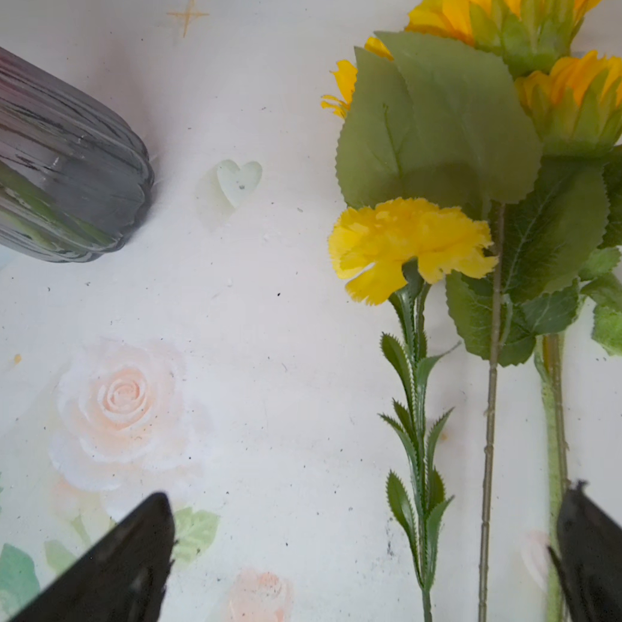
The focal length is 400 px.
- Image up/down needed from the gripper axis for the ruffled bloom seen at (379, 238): up
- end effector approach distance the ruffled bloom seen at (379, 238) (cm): 10.1
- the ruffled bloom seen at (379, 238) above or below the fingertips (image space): above
